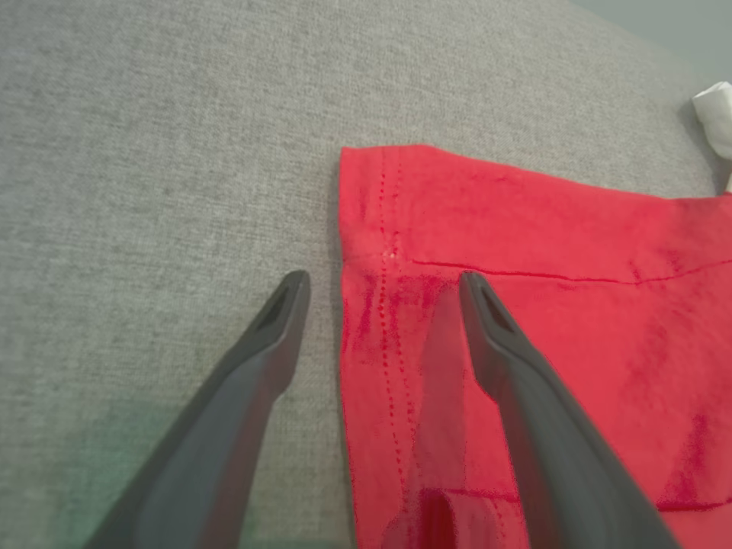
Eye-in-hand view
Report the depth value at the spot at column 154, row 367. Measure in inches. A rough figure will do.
about 3 inches
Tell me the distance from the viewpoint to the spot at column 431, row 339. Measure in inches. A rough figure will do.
about 4 inches
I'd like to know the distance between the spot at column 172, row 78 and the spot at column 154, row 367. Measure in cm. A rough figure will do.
about 9 centimeters
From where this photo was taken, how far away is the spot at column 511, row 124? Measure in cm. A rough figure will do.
about 15 centimeters
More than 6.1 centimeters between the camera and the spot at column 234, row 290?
yes
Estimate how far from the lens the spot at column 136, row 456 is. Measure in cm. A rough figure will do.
about 8 centimeters
